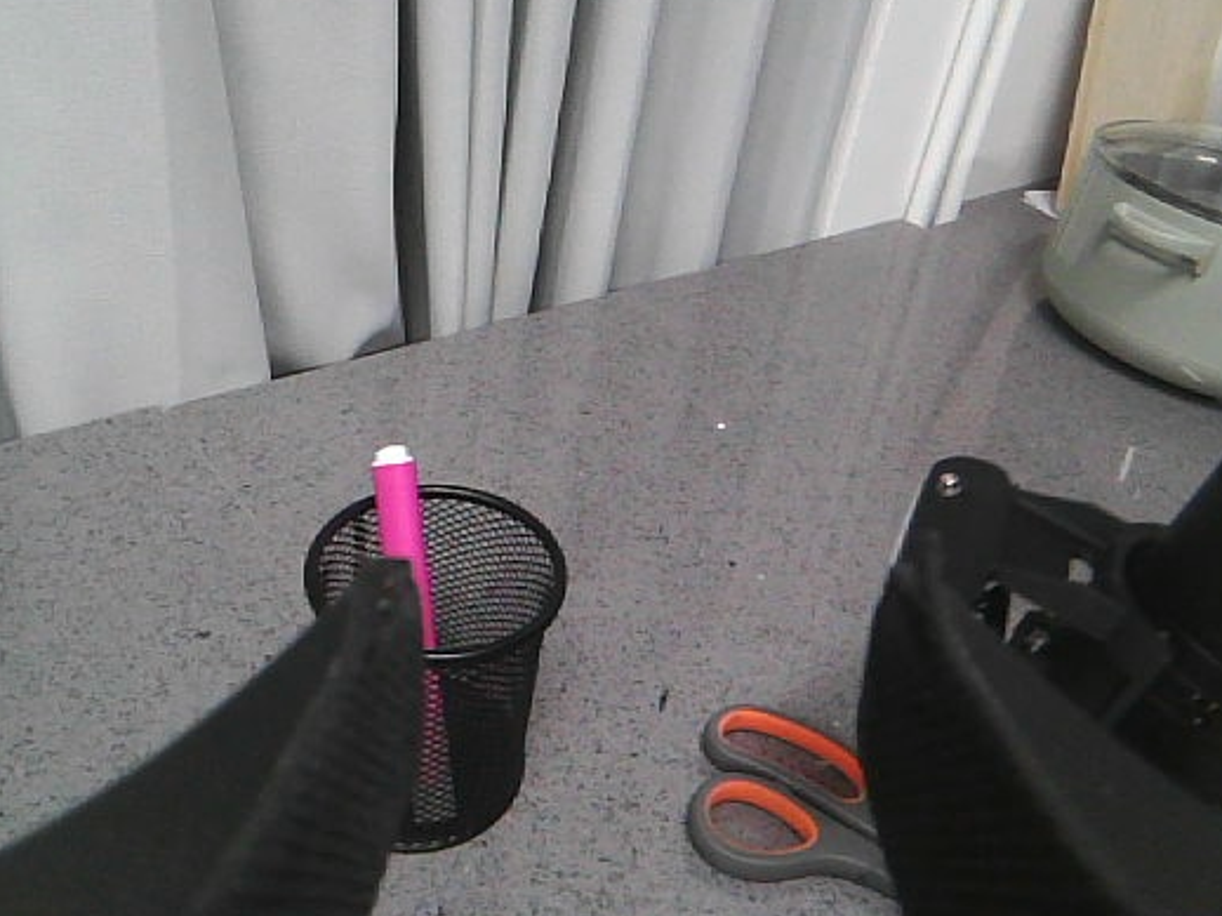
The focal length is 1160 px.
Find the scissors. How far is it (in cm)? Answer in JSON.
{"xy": [792, 773], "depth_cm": 46.8}
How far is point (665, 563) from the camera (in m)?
0.574
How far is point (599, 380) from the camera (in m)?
0.711
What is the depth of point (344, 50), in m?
0.615
